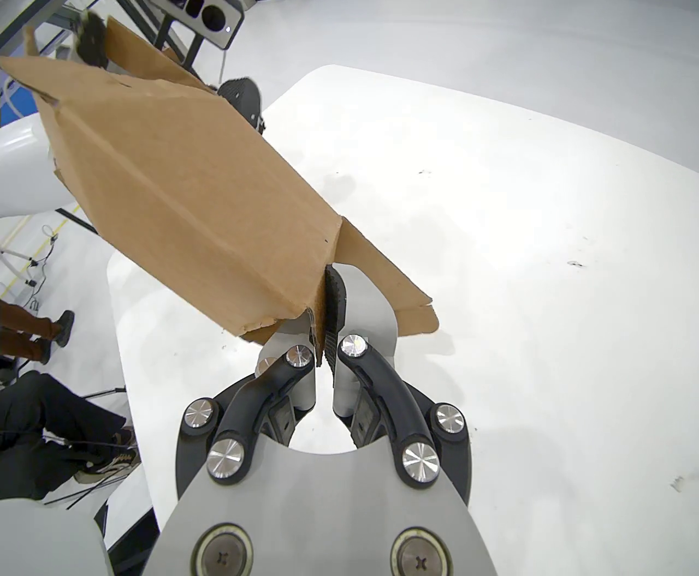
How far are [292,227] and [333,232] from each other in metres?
0.024

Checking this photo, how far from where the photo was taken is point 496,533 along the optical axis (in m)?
0.155

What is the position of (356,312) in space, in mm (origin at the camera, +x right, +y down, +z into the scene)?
(6, 13, 95)

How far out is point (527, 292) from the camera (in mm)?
213

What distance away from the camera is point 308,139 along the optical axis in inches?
16.81

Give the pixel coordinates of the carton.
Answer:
(185, 203)

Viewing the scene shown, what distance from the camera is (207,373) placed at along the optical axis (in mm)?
296

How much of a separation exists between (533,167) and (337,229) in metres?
0.257

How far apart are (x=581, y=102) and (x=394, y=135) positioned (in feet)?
4.365

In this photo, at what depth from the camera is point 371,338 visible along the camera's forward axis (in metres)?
0.094

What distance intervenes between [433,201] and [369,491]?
28.5 centimetres

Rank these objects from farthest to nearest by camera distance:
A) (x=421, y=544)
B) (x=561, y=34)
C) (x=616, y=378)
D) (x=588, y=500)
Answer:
(x=561, y=34), (x=616, y=378), (x=588, y=500), (x=421, y=544)

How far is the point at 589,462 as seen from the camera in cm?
15.3

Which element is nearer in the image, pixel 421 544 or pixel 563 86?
pixel 421 544

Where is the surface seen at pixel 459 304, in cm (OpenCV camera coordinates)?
(10.7, 2.5, 23.0)

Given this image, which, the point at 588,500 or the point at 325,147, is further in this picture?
the point at 325,147

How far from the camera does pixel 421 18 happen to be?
183.6 cm

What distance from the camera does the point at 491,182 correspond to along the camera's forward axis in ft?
0.888
